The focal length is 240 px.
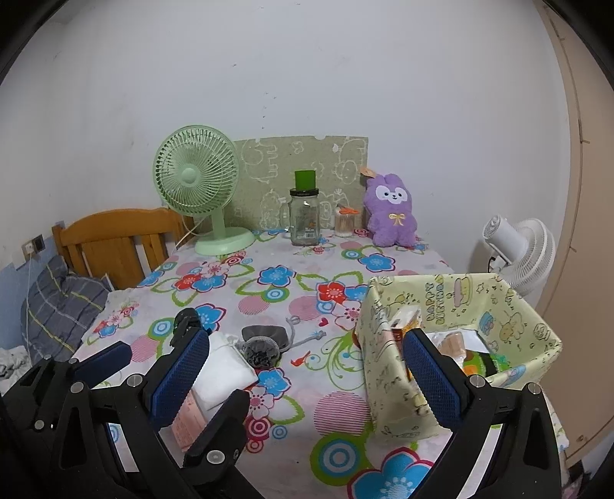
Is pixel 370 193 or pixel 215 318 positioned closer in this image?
pixel 215 318

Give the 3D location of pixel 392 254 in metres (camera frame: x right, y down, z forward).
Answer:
(0.210, -0.022, 0.542)

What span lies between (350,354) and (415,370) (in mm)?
198

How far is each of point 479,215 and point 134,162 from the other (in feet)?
4.11

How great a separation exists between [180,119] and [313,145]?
0.44 m

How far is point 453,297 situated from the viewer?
253mm

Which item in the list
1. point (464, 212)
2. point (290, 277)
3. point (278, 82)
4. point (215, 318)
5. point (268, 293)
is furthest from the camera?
point (464, 212)

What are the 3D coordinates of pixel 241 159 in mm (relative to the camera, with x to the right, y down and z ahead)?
(-190, -309, 641)

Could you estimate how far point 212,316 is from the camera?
354 mm

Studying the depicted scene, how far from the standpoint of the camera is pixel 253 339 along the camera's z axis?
25.6 centimetres

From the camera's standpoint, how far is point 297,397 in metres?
0.23

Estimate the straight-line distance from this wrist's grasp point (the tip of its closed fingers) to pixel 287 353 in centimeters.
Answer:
17.8

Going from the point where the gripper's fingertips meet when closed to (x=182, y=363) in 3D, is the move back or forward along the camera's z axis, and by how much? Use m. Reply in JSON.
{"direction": "back", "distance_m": 0.049}

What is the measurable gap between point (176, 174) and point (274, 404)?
47.6 centimetres

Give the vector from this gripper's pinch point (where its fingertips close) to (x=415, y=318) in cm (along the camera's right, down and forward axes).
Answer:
(11.0, 1.9, 8.7)

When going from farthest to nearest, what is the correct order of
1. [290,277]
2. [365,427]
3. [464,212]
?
[464,212] > [290,277] > [365,427]

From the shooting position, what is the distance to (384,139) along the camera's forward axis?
598 mm

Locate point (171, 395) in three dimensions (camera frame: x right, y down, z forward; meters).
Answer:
(-0.050, 0.049, 0.068)

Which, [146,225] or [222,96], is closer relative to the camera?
[222,96]

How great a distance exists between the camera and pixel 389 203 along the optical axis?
57.2 cm

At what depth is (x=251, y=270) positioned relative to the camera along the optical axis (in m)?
0.49

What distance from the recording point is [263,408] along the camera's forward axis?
21.2 centimetres

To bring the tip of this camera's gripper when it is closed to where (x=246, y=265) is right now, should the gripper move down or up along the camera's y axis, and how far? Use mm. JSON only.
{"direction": "up", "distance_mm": 33}

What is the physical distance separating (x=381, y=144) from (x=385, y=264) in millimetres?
371

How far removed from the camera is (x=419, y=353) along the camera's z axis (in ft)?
0.30

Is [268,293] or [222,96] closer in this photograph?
[268,293]

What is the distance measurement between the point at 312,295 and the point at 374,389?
23.3 centimetres
